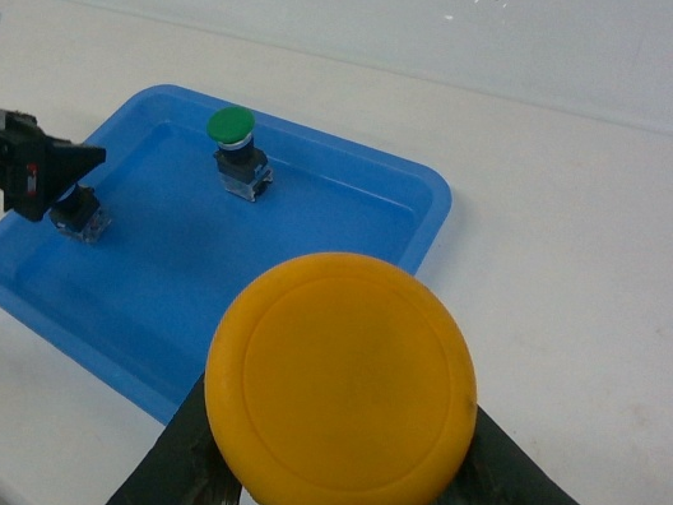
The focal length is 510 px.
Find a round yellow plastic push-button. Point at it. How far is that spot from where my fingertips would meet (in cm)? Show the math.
Where the fingertips would meet: at (316, 357), depth ≈ 10.1 cm
Round yellow plastic push-button: at (343, 398), depth ≈ 6.9 cm
Forward = object depth − fingertip depth = 6.9 − 10.1 = -3.2 cm
Right of the fingertips ≈ 0.1 cm
Down from the fingertips ≈ -0.2 cm
Straight-line distance = √(forward² + right² + down²) = √((-3.2)² + 0.1² + (-0.2)²) = 3.2 cm
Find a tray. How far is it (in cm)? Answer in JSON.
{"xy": [133, 302], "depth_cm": 39.9}
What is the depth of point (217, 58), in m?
0.579
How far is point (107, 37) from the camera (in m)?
0.646
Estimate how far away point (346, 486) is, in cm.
6.5
